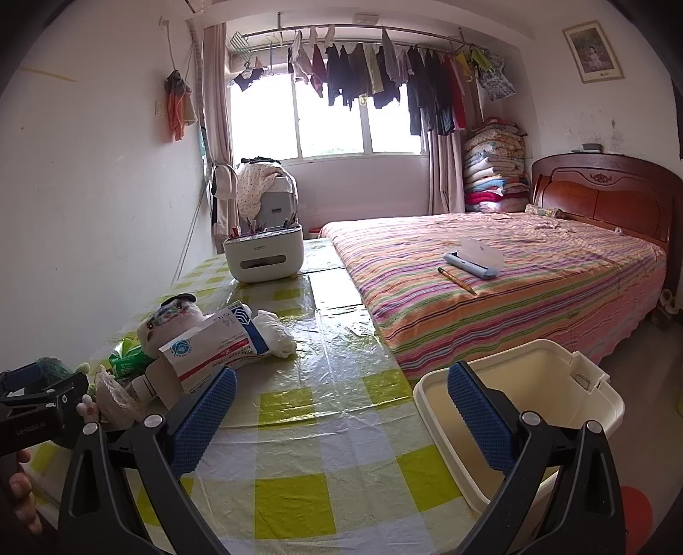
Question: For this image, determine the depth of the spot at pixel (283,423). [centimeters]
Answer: Its depth is about 22.2 centimeters.

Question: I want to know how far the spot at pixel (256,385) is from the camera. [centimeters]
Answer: That's 27.7 centimeters.

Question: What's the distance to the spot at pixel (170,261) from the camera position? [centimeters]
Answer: The spot at pixel (170,261) sits about 106.3 centimeters away.

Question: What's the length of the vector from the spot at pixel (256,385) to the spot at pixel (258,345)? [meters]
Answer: My estimate is 0.050 meters.

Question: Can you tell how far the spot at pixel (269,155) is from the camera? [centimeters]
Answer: That's 249.2 centimeters.

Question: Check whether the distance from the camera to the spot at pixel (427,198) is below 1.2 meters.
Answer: No

